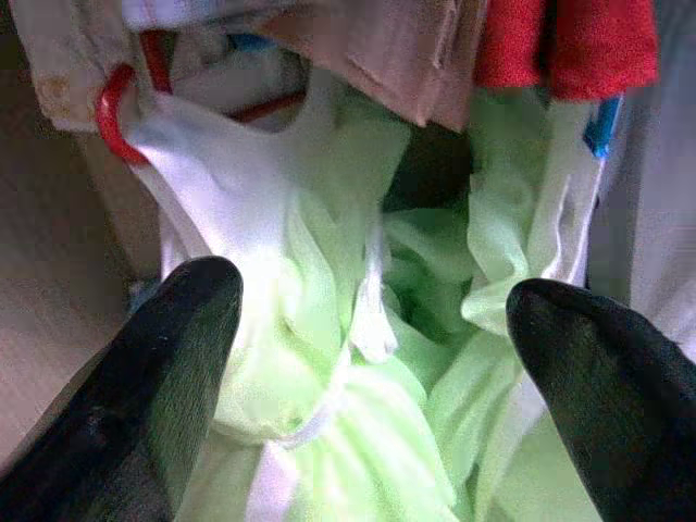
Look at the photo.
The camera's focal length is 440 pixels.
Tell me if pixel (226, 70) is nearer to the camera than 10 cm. no
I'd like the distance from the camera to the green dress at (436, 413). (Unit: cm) 35.4 cm
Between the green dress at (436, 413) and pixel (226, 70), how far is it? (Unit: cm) 28.7 cm
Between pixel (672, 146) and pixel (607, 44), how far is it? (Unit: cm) 13.2 cm
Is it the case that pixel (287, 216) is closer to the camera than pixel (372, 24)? no
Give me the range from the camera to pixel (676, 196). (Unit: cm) 22.9 cm
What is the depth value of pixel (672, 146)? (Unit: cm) 21.9 cm
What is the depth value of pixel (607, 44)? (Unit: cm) 12.2 cm
